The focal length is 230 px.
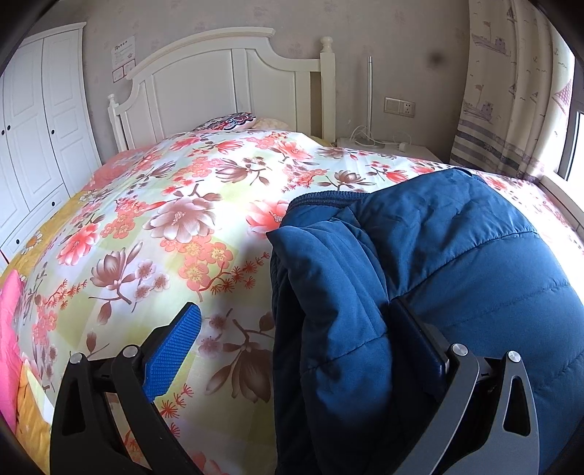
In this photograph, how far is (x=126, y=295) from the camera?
15.0 cm

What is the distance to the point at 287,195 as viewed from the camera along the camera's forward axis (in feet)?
1.05

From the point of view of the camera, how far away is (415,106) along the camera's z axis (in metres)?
0.89

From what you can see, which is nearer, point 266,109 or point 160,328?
point 160,328

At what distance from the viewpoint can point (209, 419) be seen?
0.11 meters

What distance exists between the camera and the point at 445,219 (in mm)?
129

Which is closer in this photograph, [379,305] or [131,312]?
[379,305]

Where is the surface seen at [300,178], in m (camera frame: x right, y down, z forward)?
(0.013, -0.104, 0.363)

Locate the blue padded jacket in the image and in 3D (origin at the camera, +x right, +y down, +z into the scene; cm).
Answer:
(419, 263), at (7.2, 1.3, 11.5)

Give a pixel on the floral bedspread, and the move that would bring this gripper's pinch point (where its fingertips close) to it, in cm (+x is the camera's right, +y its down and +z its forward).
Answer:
(175, 204), offset (-13.6, -7.7, 10.2)

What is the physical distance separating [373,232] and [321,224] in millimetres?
34

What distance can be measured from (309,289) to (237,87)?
1.21 meters

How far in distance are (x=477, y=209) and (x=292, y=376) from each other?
169mm

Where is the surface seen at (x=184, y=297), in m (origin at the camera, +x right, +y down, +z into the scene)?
(-0.089, 0.046, 0.165)

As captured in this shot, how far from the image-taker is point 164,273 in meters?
0.17

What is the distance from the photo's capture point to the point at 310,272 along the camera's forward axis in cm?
9.9

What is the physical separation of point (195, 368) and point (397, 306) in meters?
0.14

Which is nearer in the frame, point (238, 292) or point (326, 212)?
point (326, 212)

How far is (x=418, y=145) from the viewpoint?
3.321ft
